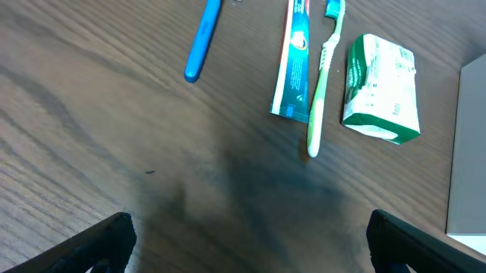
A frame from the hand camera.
Between the green-white packet located at (380, 99) and the toothpaste tube located at (291, 102), the one closer to the gripper's fingertips is the toothpaste tube.
With respect to the toothbrush located at (193, 64), the green-white packet located at (380, 99) is positioned to the right in the frame.
best vertical move in the frame to get closer to the toothbrush located at (193, 64): up
